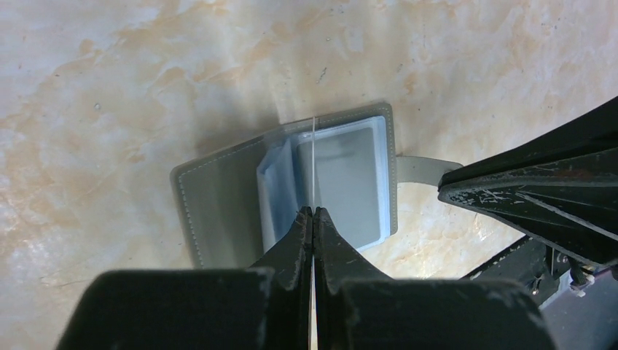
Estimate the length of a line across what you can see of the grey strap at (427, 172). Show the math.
True size ≈ 1.9 cm
Edge pixels: (427, 184), (429, 158)
Size in pixels = sqrt((429 - 427)^2 + (184 - 158)^2) = 26 px
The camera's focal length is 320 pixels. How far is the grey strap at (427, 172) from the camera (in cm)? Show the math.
Distance = focal length * true size / size in pixels = 320 * 1.9 / 26 = 23.4 cm
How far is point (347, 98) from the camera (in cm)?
20.7
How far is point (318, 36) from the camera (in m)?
0.187
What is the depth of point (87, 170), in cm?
15.2
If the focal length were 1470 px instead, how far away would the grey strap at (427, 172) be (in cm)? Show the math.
Distance = focal length * true size / size in pixels = 1470 * 1.9 / 26 = 107.4 cm
